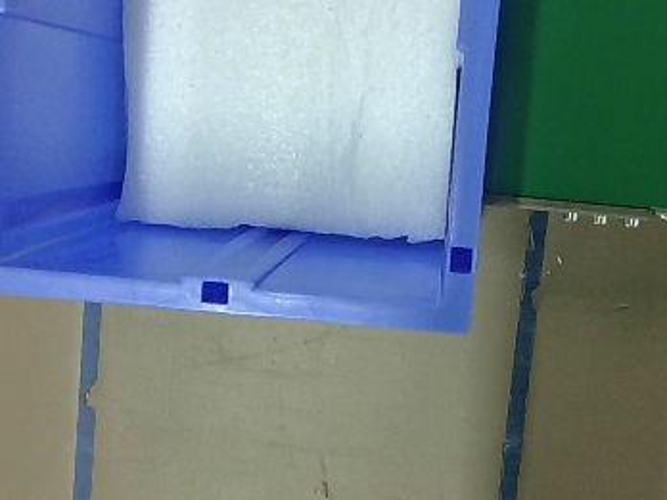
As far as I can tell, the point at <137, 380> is 52.9 centimetres from the camera.
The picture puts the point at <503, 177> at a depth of 41.0 centimetres.
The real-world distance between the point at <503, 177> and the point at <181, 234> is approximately 16.6 centimetres.
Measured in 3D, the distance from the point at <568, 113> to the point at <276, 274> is 15.2 centimetres.
